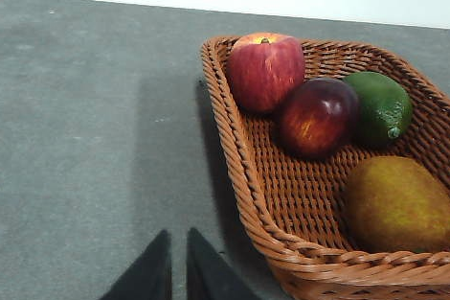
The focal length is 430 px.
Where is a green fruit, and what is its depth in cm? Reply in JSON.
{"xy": [386, 107], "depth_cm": 34.2}
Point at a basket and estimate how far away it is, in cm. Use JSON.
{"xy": [288, 196], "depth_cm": 30.9}
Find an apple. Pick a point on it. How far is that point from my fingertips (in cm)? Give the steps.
Where the fingertips would meet: at (183, 242), depth ≈ 12.3 cm
Apple: at (266, 67), depth ≈ 36.3 cm
Ahead = object depth - fingertip depth = 36.3 - 12.3 = 24.0 cm
Right of the fingertips ≈ 7.2 cm
Down from the fingertips ≈ -8.8 cm
Total distance = sqrt(ahead^2 + right^2 + down^2) = sqrt(24.0^2 + 7.2^2 + (-8.8)^2) = 26.6 cm
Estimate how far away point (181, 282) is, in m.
0.250
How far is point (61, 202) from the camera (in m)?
0.297
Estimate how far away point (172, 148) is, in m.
0.365
